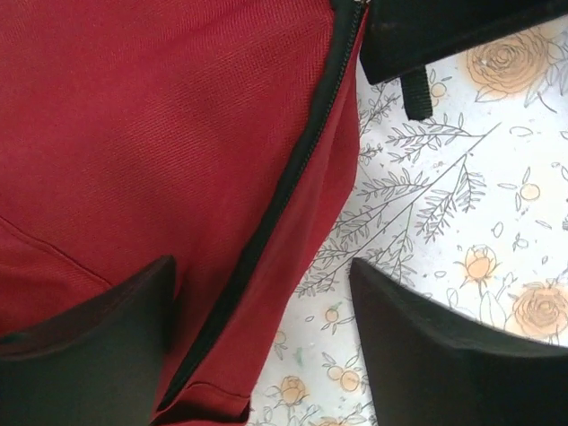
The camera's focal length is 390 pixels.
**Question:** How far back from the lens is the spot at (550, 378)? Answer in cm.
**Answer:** 4.7 centimeters

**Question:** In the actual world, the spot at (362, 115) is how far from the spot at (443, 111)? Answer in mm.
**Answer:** 46 millimeters

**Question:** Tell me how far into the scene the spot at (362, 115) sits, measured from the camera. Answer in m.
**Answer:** 0.240 meters

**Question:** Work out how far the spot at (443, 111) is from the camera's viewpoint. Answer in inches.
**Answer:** 8.9 inches

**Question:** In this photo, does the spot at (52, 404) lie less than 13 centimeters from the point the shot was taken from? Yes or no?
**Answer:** yes

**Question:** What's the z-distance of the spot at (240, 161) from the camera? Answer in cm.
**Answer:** 15.7 centimeters

